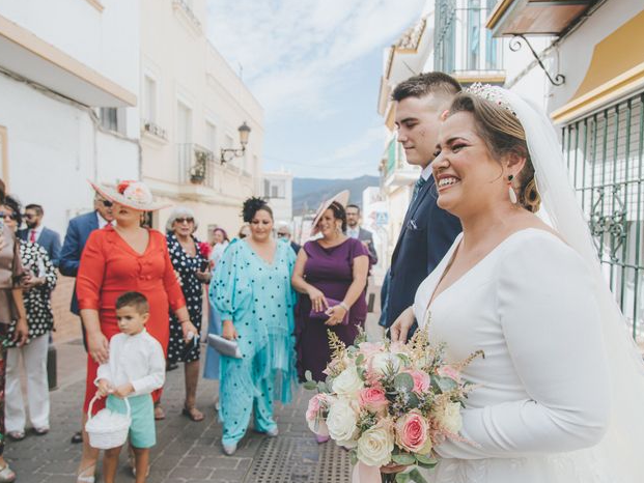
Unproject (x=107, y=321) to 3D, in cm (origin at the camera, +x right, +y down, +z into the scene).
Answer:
(-158, 59, 342)

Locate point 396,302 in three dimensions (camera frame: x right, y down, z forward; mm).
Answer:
(435, 353, 2716)

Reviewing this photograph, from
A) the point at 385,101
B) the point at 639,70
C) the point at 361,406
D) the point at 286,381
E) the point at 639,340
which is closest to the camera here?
the point at 361,406

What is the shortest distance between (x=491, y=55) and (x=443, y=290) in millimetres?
8764

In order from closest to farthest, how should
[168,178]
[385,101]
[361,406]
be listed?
[361,406], [168,178], [385,101]

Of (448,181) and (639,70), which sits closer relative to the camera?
(448,181)

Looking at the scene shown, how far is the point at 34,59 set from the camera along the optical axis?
19.5 feet

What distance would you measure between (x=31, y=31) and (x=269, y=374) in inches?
222

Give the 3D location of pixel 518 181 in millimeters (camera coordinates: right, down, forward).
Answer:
(643, -196, 1536)

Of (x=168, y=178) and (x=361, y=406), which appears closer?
(x=361, y=406)

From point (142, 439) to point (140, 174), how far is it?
27.3 ft

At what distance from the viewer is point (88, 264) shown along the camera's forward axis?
3.33 m

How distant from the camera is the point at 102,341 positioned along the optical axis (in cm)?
325

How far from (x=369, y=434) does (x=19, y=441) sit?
13.5 feet

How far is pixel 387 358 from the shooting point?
4.45ft

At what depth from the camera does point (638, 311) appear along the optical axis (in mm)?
4043

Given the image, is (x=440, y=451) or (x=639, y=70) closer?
(x=440, y=451)

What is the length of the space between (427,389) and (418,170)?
14724mm

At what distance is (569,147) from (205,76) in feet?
46.6

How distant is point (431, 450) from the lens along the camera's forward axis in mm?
1378

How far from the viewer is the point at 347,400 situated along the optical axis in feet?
4.38

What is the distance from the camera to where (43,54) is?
19.2ft

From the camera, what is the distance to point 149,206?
3.52 m
